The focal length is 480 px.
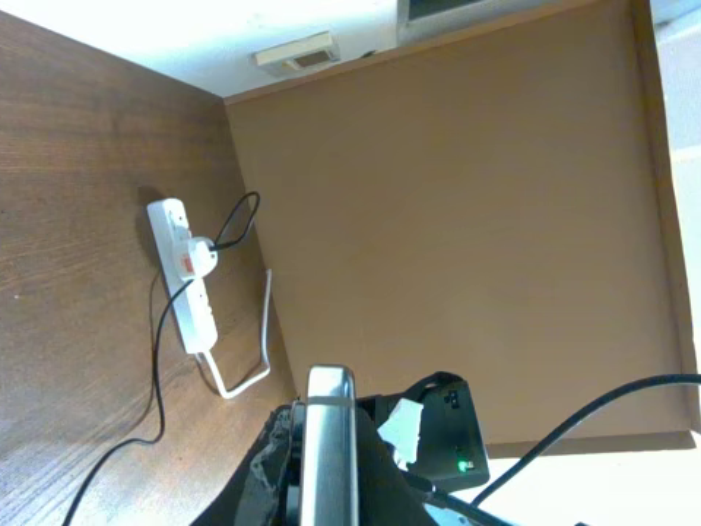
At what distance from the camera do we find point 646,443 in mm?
933

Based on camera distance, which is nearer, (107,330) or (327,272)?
(107,330)

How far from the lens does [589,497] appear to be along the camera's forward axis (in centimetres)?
268.8

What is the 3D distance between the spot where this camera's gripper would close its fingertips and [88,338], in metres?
0.428

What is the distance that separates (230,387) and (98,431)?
30.6 cm

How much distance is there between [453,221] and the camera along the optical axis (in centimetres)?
93.8

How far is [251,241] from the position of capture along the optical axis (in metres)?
0.967

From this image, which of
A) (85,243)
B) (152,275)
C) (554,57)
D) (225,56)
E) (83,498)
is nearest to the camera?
(83,498)

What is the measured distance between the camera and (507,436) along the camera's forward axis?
99.4 cm

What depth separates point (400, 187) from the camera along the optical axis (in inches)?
37.12

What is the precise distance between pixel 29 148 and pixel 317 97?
0.614m

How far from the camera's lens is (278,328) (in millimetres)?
1016

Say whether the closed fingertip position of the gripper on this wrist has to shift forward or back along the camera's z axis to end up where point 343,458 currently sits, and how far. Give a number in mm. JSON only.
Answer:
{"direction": "back", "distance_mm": 32}

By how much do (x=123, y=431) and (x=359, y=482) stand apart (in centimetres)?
48.3

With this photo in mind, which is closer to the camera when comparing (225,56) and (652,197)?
(225,56)

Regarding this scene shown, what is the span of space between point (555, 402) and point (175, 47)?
92.4 cm

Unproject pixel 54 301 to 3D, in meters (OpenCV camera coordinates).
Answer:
(-0.264, 0.035, 0.410)

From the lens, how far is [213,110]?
895 millimetres

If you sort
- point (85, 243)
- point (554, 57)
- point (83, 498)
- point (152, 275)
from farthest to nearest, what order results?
point (554, 57) > point (152, 275) > point (85, 243) > point (83, 498)

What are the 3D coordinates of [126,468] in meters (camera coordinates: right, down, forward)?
(-0.224, 0.205, 0.461)

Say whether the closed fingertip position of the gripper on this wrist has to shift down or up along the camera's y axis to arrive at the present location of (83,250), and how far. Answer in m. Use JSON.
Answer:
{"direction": "up", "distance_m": 0.046}

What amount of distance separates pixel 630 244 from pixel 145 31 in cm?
87.0

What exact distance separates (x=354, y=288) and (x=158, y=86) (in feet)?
1.727

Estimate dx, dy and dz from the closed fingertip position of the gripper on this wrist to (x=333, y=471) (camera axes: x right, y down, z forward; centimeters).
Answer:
(0.3, -0.6, -3.2)

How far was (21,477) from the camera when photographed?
0.343m

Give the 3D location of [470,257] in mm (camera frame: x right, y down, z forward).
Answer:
(236, -10, 945)

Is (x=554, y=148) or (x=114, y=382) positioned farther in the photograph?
(x=554, y=148)
